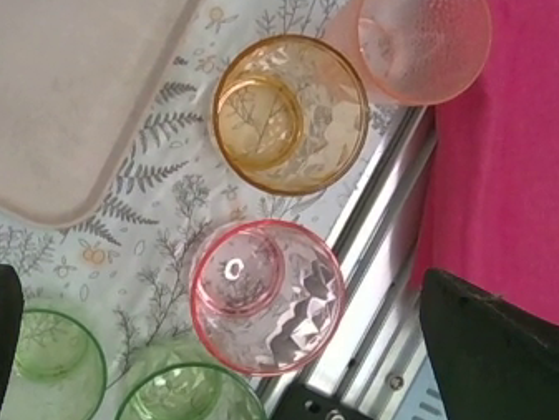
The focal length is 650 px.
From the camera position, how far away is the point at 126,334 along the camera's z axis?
16.39 inches

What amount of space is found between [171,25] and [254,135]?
0.087 metres

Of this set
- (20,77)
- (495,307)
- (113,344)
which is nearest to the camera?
(495,307)

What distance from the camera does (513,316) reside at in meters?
0.114

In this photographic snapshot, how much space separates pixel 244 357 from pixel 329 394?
11.9 centimetres

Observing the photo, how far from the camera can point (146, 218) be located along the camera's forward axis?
41.3 cm

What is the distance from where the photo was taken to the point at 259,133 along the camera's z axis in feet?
1.391

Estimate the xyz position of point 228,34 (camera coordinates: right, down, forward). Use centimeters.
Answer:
(-3.4, -11.3, 41.6)

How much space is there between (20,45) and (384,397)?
0.338m

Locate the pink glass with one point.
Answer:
(267,296)

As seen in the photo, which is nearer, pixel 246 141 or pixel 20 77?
pixel 20 77

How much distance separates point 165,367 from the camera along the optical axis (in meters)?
0.344

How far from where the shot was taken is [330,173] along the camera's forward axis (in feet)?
1.159

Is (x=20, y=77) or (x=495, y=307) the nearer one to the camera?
(x=495, y=307)

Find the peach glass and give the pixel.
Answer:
(423, 29)

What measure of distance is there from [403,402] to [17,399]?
263mm

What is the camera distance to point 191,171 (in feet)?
1.371

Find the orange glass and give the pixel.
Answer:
(291, 113)

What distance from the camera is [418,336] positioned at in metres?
0.471

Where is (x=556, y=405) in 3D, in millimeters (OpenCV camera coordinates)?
(38, 27, 93)
